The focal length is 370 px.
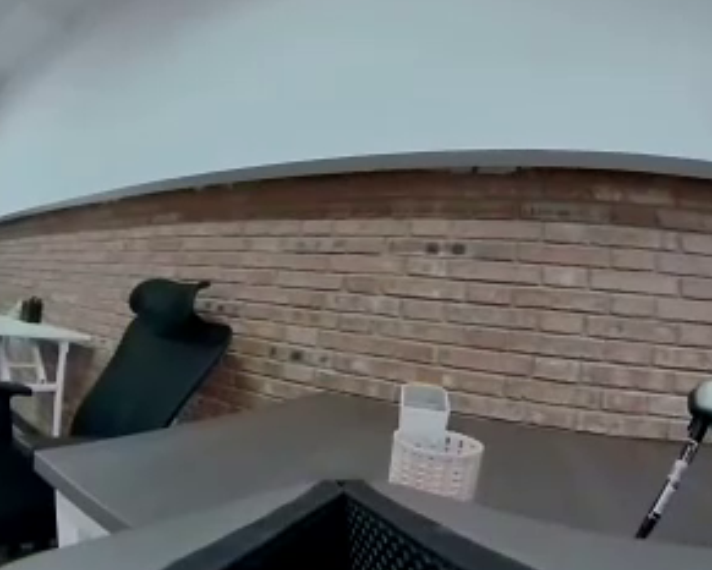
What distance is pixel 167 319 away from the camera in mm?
1138

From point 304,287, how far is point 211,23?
131.5cm

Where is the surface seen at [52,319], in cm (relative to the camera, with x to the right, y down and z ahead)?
(-179.1, 19.8, 179.3)

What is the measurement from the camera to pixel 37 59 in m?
2.413

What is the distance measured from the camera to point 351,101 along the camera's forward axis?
3.499ft

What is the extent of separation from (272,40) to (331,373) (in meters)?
1.233

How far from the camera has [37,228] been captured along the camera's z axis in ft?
6.647

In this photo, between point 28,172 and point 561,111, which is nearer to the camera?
point 561,111

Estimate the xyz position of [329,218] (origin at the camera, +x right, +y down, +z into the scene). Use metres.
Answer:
(-0.087, -0.216, 1.190)

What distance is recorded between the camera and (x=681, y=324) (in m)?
0.782

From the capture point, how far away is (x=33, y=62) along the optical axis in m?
2.478

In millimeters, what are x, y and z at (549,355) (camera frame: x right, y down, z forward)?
(506, 184, 899)

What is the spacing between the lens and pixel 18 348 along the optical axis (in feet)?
5.067

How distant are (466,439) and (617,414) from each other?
0.733 metres

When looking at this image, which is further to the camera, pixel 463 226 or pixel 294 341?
pixel 294 341

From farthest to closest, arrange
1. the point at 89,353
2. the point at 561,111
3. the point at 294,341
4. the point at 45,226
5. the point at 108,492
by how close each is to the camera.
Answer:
the point at 45,226, the point at 89,353, the point at 294,341, the point at 561,111, the point at 108,492

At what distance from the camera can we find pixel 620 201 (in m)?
0.879

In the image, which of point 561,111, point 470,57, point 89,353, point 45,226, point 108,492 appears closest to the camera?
point 108,492

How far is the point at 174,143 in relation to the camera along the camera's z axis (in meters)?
1.350

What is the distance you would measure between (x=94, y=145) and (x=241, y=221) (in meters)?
1.111

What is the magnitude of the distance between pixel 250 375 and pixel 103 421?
20.43 inches

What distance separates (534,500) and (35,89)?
3952mm

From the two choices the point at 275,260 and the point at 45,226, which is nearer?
the point at 275,260
